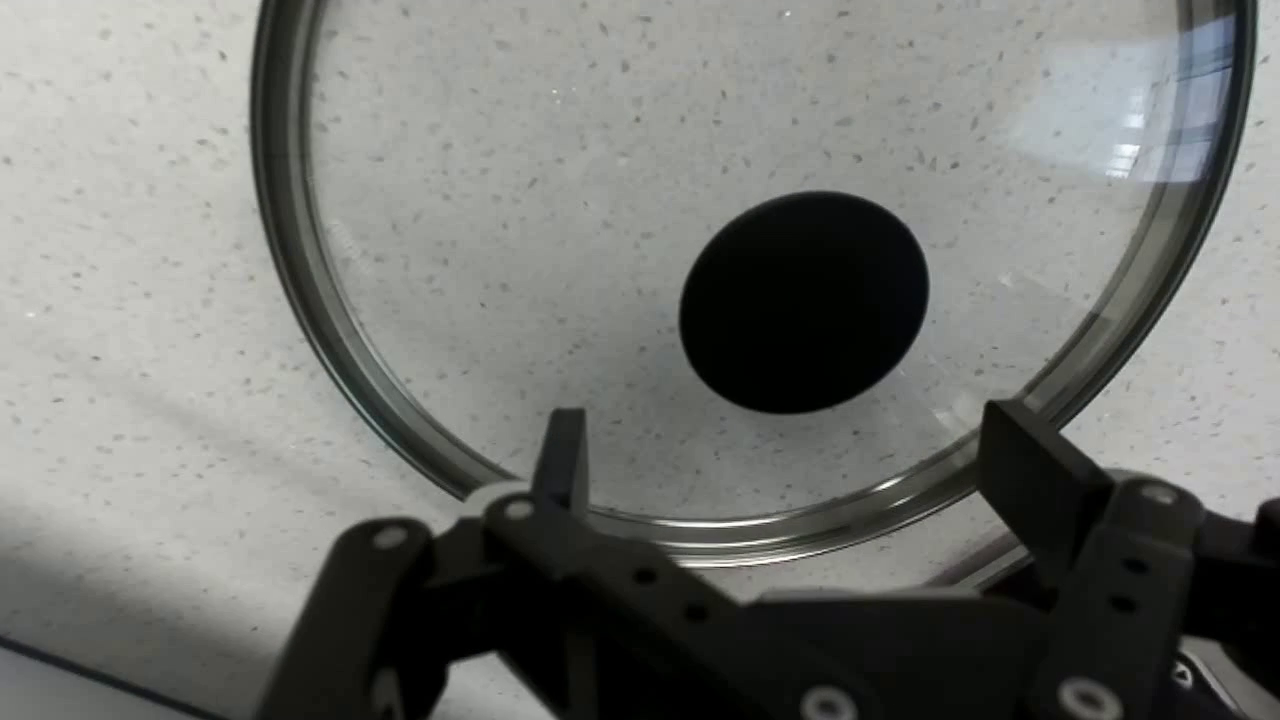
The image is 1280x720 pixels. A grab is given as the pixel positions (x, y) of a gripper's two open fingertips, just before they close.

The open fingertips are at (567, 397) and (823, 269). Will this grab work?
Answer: No

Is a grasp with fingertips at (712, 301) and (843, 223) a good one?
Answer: No

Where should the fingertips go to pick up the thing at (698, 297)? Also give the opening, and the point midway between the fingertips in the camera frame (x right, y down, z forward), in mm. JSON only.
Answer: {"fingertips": [[646, 334], [917, 185]], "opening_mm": 81, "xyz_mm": [35, -24, 195]}

